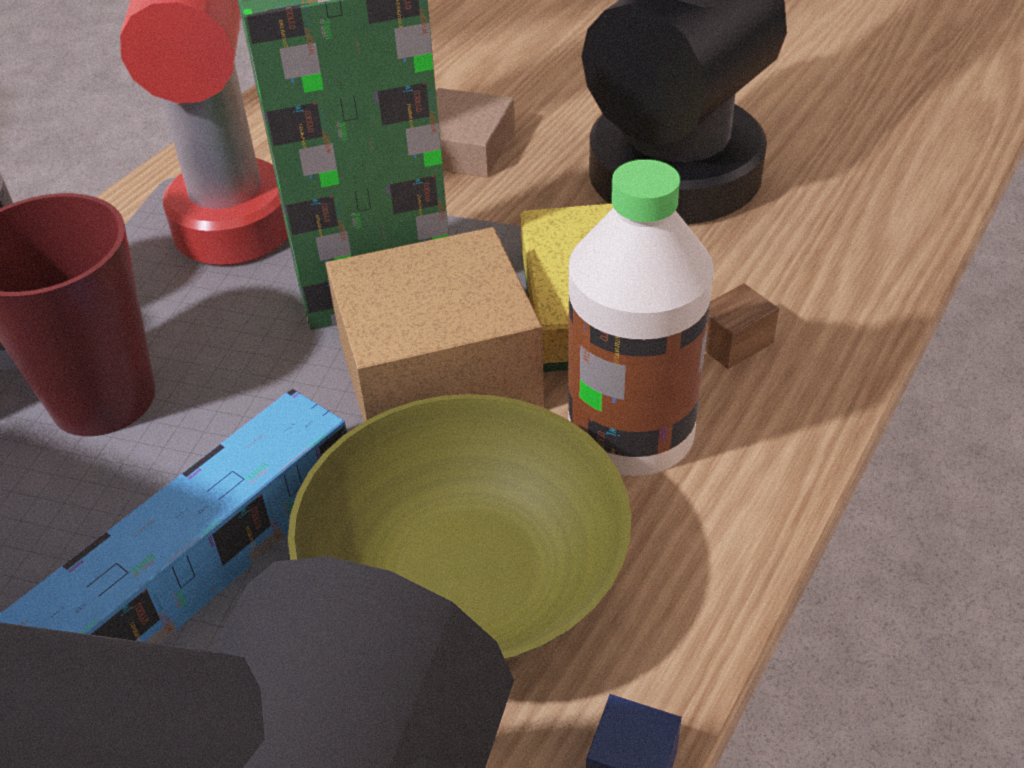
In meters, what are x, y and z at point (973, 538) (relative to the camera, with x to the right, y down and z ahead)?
(0.625, 0.209, 1.549)

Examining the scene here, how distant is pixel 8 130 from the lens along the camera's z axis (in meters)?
2.372

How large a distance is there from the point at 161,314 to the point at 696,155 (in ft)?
1.169

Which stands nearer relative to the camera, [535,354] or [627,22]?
[535,354]

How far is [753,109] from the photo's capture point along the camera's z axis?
2.809ft

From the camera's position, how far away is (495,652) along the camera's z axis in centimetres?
37.5

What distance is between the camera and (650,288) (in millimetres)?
522

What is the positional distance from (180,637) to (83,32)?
2472 millimetres

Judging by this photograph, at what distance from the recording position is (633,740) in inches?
18.27

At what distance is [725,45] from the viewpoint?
2.239 feet

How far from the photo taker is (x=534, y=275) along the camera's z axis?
0.668 meters

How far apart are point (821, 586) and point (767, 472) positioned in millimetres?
965

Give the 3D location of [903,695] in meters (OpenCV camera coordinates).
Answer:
(0.475, 0.378, 1.386)

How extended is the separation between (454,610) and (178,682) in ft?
0.289

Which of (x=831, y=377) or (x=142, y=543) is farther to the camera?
(x=831, y=377)

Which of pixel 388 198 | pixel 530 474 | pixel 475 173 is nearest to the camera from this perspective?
pixel 530 474

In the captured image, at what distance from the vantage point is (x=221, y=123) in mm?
688
